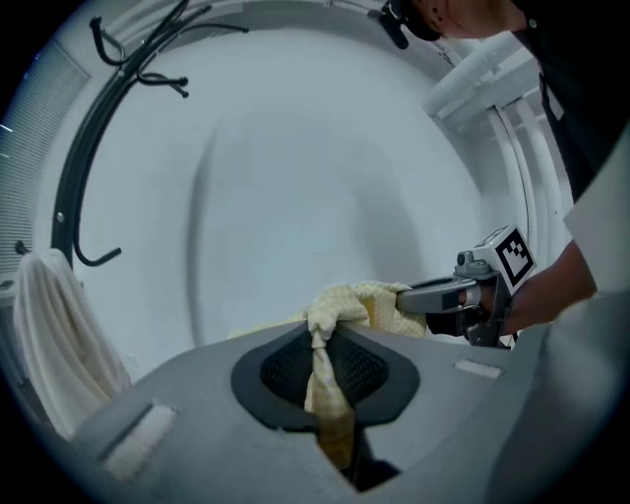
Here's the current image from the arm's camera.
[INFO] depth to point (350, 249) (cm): 52
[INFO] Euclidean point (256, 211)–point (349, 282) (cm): 41
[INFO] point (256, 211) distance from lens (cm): 47
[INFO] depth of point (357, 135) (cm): 52
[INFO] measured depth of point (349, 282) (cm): 52
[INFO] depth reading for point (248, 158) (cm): 46
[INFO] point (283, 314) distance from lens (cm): 49
